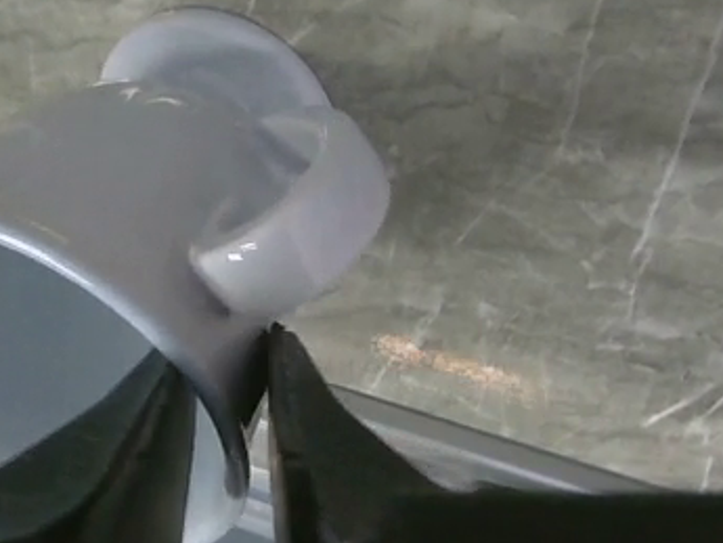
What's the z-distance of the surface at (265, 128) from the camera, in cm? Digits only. 14.6
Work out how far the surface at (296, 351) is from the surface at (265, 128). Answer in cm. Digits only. 4.2
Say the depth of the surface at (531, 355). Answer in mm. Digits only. 232
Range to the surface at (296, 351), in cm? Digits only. 13.1
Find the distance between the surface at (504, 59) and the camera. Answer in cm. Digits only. 17.8
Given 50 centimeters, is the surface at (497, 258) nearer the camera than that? Yes
